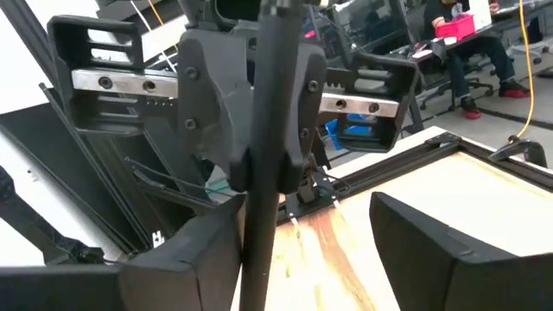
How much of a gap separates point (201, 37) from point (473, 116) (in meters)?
3.248

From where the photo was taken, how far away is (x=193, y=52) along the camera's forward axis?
0.121 meters

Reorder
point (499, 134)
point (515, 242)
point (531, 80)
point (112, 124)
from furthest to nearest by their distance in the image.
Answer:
point (531, 80)
point (499, 134)
point (515, 242)
point (112, 124)

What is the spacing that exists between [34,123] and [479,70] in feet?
16.162

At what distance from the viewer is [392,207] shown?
0.284 feet

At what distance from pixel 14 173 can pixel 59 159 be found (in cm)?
33.8

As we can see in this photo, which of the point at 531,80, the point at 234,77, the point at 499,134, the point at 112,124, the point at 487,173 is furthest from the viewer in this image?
the point at 531,80

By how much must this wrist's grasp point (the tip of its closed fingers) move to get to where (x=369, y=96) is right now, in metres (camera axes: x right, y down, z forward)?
(0.040, -0.053, 0.052)

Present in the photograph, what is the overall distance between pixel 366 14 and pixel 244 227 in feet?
12.102

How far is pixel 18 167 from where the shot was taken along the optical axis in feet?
8.264

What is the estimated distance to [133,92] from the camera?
13.9 cm

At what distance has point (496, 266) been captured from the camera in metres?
0.051

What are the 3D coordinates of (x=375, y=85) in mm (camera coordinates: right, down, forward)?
(56, -42, 165)

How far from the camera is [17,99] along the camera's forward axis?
8.554ft

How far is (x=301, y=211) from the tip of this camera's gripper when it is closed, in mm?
574

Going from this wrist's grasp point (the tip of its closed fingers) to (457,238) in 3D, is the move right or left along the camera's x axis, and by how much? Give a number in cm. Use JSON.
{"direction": "right", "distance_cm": 3.2}

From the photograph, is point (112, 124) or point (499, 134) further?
point (499, 134)

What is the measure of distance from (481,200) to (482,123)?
2613 mm

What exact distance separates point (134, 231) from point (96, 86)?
3365 mm

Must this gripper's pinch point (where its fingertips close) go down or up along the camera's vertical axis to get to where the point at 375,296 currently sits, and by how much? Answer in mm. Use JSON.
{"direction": "down", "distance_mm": 184}

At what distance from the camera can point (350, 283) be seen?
1.438 ft

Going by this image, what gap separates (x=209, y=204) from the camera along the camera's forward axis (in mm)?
673

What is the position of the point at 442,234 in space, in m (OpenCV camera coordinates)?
(0.040, 0.019, 0.069)

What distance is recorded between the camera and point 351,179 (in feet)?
2.335

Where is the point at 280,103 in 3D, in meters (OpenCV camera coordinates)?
(0.000, -0.014, 0.074)

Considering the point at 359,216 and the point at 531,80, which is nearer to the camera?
the point at 359,216

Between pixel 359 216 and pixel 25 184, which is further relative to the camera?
pixel 25 184
